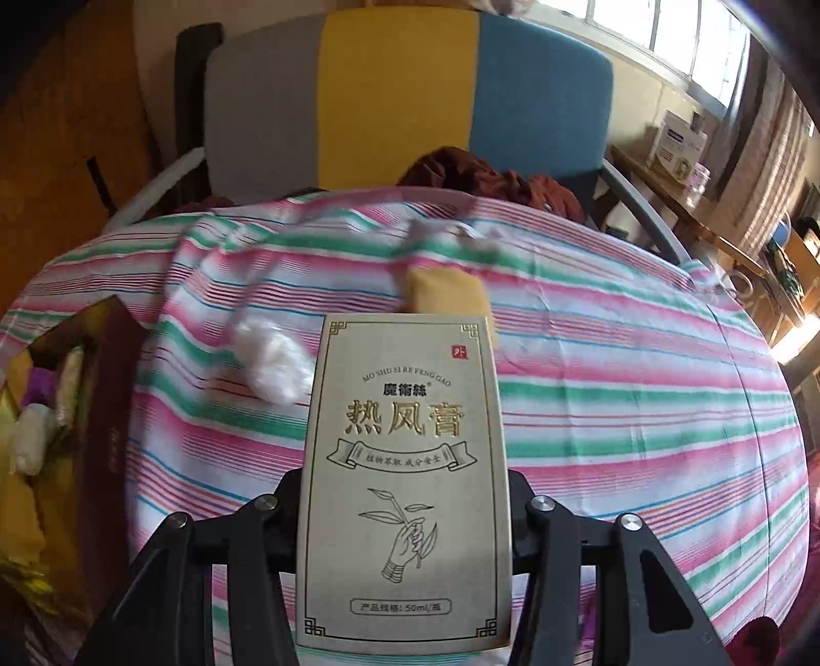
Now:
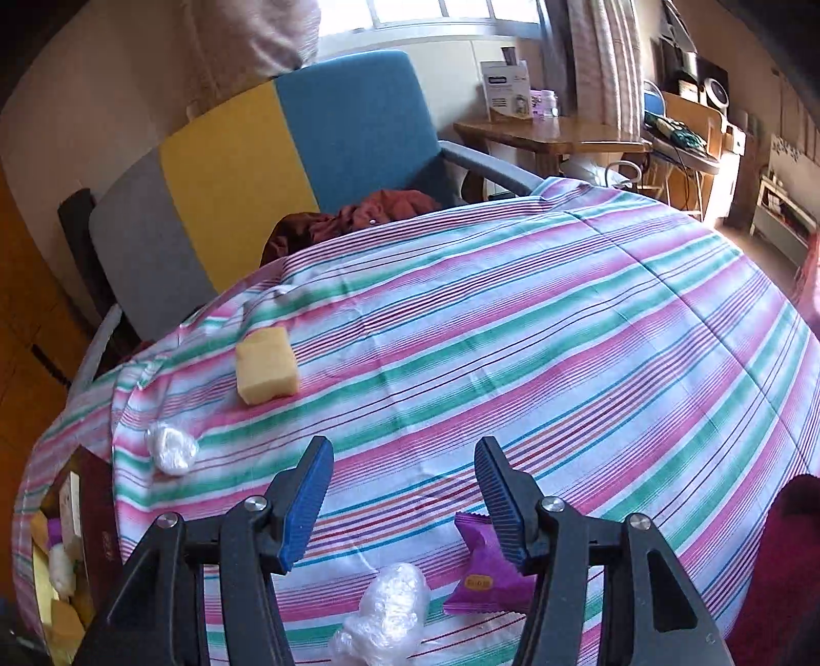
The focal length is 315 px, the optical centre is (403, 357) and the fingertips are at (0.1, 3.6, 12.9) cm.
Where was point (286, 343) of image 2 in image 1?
[486, 303]
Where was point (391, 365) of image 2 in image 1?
[573, 382]
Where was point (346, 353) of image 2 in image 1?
[529, 344]
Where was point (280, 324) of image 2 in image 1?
[454, 268]
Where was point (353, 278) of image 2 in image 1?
[543, 263]
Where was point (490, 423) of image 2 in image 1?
[636, 482]
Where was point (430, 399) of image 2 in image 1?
[599, 437]
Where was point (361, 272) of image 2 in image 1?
[550, 261]
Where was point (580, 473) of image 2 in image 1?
[672, 549]
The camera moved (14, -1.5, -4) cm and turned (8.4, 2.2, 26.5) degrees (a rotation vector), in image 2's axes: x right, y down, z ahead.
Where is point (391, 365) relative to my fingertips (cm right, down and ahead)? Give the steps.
In image 1: (573, 382)
Lens distortion: too large to triangulate
Estimated depth ≈ 27.1 cm
Right of the camera = (x - centre x) × depth / focal length = (391 - 403) × 27.1 / 315 = -1.0 cm
Down from the camera = (y - centre y) × depth / focal length = (365 - 357) × 27.1 / 315 = 0.7 cm
From the fingertips = (right, down, depth) - fingertips = (-1.0, 0.7, 27.1) - (0.1, 3.6, 12.9) = (-1.1, -2.9, 14.2) cm
If I closed now, would that point be between the fingertips? no
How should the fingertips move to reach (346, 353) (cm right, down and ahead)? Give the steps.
In image 1: (529, 344)
Lens distortion: small
Without the rotation = (529, 344) rotated by (-8.4, -2.2, -26.5) degrees = (506, 337)
Shift in x = 506 - 346 = 160 px
Pixels from centre = 506 - 403 = 103 px
Depth = (focal length × move right - pixels from centre × move ahead) / shift = (315 × 14 - 103 × (-4)) / 160 = (4410 - (-412)) / 160 = 4822 / 160 = 30.1 cm
Right of the camera = (x - centre x) × depth / focal length = (346 - 403) × 30.1 / 315 = -5.4 cm
Down from the camera = (y - centre y) × depth / focal length = (353 - 357) × 30.1 / 315 = -0.4 cm
From the fingertips = (right, down, depth) - fingertips = (-5.4, -0.4, 30.1) - (0.1, 3.6, 12.9) = (-5.5, -4.0, 17.2) cm
If I closed now, would that point be between the fingertips? no
